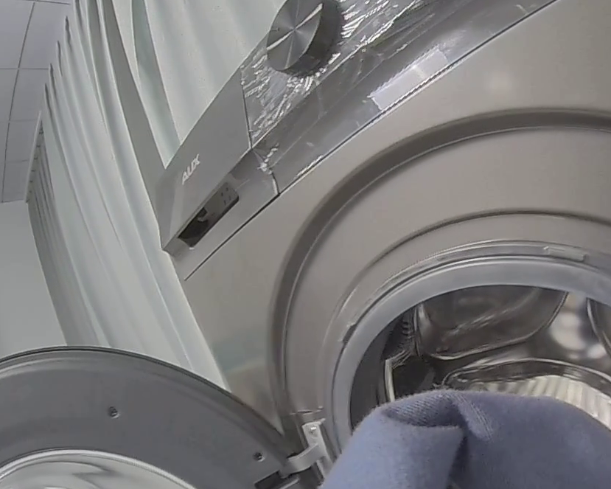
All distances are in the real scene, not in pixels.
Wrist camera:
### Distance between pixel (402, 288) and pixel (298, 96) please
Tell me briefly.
That's roughly 14.5 cm.

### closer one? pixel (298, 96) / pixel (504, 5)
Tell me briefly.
Pixel (504, 5), by the look of it.

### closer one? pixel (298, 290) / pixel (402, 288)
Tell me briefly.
Pixel (402, 288) is in front.

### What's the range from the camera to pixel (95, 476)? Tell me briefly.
Depth: 28.0 cm.

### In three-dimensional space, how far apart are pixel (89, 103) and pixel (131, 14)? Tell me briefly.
45.3 cm or so.

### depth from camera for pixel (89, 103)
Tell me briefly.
Maybe 168.3 cm.

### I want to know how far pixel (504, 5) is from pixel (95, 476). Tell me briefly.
Approximately 43.5 cm.

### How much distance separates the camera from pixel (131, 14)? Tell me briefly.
I'd estimate 146.7 cm.

